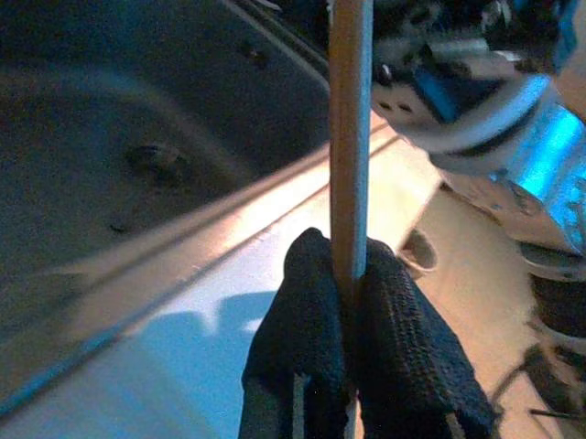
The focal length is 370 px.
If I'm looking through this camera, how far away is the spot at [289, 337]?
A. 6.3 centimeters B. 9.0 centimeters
A
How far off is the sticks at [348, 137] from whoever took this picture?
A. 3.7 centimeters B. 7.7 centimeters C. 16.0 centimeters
B
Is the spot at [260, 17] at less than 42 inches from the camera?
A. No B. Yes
B
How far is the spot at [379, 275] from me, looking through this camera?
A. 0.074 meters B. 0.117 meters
A
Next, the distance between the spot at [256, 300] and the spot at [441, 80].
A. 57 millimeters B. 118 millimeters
B
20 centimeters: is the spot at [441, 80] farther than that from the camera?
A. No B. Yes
A
